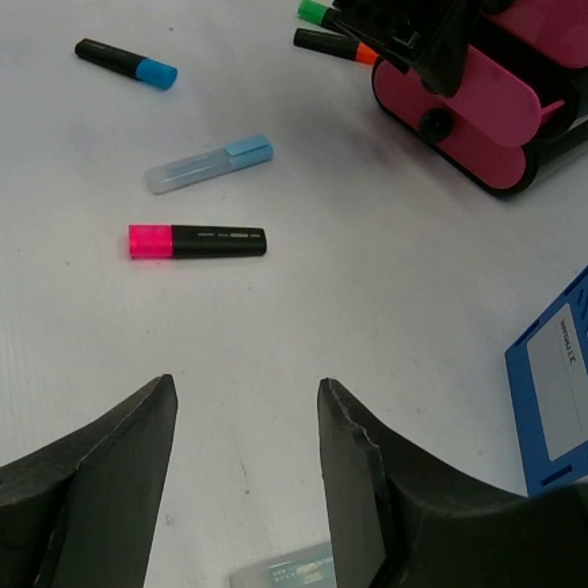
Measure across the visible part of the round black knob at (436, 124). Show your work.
Real size: about 2.9 cm
Endpoints: (436, 109), (436, 142)
Apparent size = 142 - 109 = 33 px
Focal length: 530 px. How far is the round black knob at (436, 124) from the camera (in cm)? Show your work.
Depth = focal length * real size / apparent size = 530 * 2.9 / 33 = 46.6 cm
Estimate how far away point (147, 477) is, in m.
0.119
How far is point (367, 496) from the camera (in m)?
0.081
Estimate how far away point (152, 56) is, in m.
0.549
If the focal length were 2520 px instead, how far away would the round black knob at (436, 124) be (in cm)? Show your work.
Depth = focal length * real size / apparent size = 2520 * 2.9 / 33 = 221.5 cm
